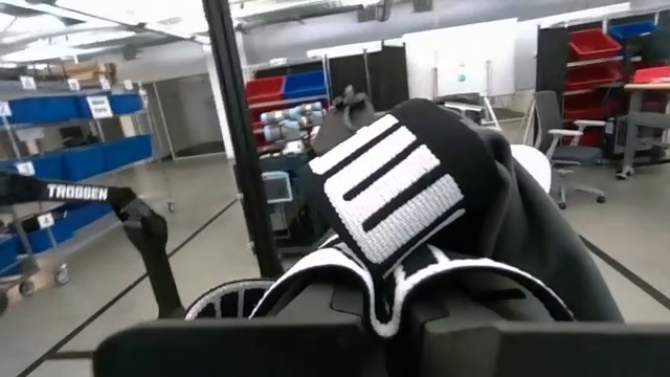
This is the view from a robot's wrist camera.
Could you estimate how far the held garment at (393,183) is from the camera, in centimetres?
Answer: About 9.0 centimetres from the camera.
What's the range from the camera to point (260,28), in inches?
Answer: The depth is 186.3 inches.
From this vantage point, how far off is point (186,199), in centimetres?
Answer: I'd say 480.8 centimetres.
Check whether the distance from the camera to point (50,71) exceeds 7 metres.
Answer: no
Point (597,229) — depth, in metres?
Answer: Looks like 2.604 metres.
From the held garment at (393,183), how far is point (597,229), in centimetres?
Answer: It's about 323.6 centimetres.
